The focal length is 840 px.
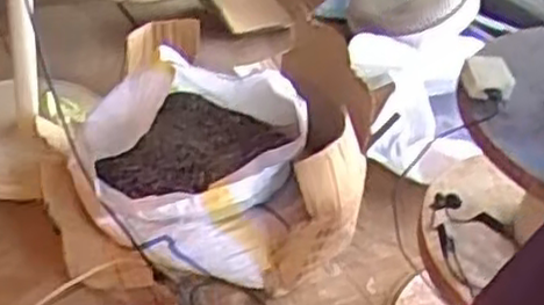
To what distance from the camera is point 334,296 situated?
4.091 ft

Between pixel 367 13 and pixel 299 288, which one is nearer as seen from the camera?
pixel 299 288

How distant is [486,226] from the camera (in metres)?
1.020

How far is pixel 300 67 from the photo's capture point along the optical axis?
1.531m

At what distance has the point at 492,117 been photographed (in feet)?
2.945

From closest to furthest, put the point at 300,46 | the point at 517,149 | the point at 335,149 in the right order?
the point at 517,149
the point at 335,149
the point at 300,46

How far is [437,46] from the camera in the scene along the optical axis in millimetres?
1566

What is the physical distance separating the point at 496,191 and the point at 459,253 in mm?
115

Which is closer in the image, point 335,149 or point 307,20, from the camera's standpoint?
point 335,149

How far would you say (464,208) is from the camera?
1.038 m

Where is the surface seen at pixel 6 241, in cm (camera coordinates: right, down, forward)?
(-41.0, 13.8, 127.2)

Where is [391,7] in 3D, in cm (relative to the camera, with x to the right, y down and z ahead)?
(23.0, -28.2, 167.0)

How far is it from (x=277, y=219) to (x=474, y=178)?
0.300 meters

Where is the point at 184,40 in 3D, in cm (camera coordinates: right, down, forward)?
(-17.0, -21.9, 163.2)

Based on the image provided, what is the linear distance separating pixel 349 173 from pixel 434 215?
6.71 inches

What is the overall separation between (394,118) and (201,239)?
41.5cm

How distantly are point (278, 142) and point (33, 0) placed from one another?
1.664 ft

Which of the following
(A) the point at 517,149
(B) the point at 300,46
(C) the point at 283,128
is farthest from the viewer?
(B) the point at 300,46

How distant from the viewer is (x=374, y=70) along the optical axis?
1.443 meters

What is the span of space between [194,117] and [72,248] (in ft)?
0.955

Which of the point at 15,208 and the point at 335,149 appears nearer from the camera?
the point at 335,149

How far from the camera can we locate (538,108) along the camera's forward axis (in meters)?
0.912

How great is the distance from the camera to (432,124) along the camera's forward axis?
1.513 m
